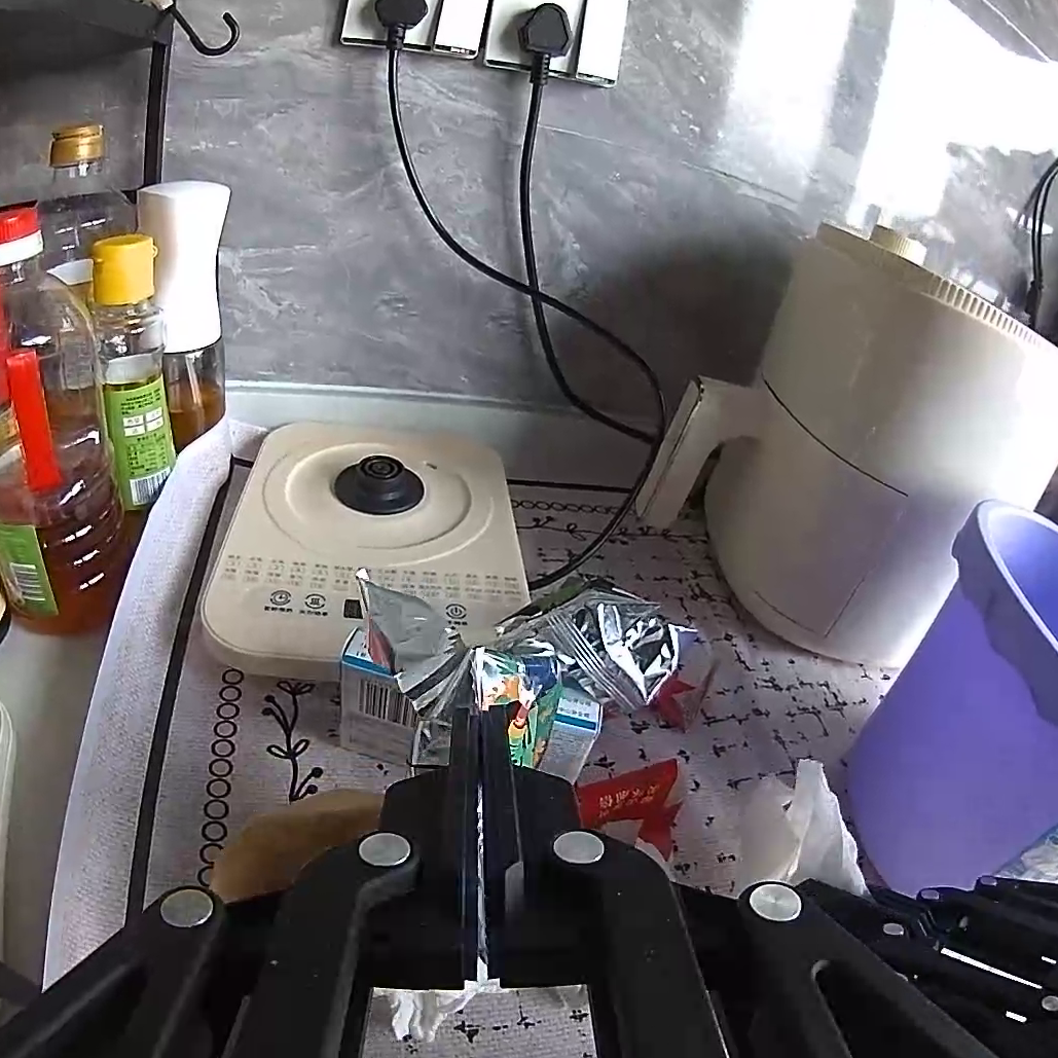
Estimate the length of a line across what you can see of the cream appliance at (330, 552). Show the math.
Physical span ≈ 17.0 cm
Edges: (223, 543), (523, 569)
Span in the image = sqrt((523 - 223)^2 + (569 - 543)^2) = 301 px
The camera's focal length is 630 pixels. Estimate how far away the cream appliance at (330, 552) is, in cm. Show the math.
Depth = focal length * physical span / span in the image = 630 * 17.0 / 301 = 35.6 cm
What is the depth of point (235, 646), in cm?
28.1
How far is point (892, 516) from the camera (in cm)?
30.0
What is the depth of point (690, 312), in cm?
44.1
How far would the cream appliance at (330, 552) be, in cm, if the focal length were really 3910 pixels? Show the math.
Depth = focal length * physical span / span in the image = 3910 * 17.0 / 301 = 220.8 cm
